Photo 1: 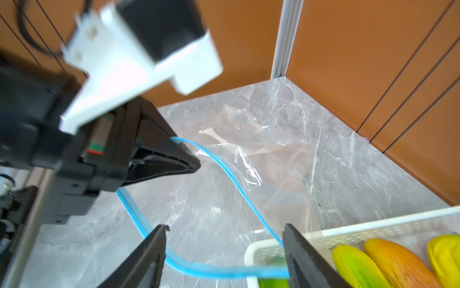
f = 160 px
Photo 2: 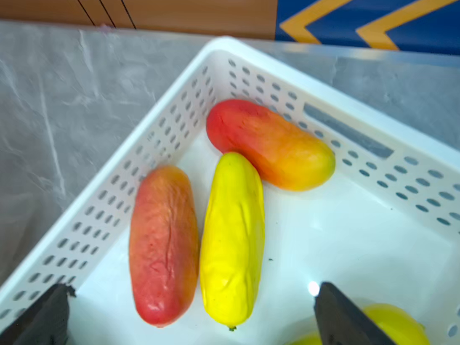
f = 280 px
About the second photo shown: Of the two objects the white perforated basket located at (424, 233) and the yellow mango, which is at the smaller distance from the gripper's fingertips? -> yellow mango
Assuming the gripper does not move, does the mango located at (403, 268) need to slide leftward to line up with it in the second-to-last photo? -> yes
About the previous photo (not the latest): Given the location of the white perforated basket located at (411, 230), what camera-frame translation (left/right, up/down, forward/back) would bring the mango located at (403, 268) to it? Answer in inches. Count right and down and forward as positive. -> (1.6, -1.1, 1.1)
